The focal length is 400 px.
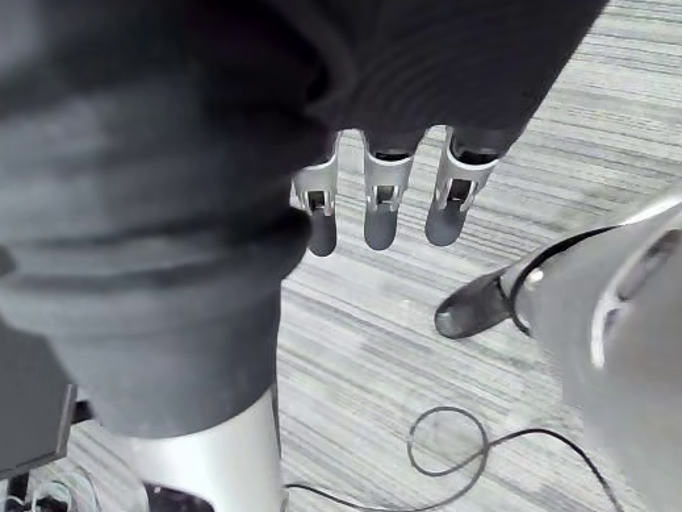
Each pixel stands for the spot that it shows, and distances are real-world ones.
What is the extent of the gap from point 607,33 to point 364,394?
2.084ft

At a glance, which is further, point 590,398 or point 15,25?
point 590,398

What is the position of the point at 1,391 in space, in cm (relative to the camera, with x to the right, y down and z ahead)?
(-45.4, 18.1, 51.1)

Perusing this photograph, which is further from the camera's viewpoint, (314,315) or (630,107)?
(314,315)

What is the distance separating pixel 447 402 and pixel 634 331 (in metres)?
0.540

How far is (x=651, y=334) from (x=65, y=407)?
74.7 centimetres

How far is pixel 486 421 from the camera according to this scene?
1.948ft

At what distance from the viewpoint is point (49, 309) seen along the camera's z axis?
2.15 inches

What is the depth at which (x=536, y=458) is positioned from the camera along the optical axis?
0.559m

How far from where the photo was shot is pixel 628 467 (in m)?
0.133

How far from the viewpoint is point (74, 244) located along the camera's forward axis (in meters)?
0.052

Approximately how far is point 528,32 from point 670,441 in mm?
118

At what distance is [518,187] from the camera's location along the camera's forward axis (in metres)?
0.586

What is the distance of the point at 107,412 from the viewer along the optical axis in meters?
0.066

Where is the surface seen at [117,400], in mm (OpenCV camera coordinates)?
(-37, 24, 64)

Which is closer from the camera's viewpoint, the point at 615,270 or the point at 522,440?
the point at 615,270

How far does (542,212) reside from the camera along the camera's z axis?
1.877ft

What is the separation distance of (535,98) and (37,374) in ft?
2.261

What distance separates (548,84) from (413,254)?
580mm

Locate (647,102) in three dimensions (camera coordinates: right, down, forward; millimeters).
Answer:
(392, -196, 527)

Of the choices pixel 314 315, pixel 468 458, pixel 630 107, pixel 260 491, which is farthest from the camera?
pixel 314 315

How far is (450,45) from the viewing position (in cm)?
6.6

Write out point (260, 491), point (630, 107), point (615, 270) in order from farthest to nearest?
point (630, 107), point (615, 270), point (260, 491)
